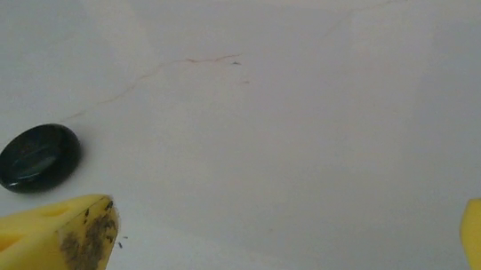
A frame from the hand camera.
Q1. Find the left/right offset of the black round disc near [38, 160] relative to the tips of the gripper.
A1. left by 6.3 in

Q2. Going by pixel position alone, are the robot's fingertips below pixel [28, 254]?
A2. no

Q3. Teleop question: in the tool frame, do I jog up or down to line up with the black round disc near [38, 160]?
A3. down

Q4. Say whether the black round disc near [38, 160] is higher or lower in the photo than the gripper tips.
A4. higher

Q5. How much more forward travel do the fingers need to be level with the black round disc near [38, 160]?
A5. 4.2 in

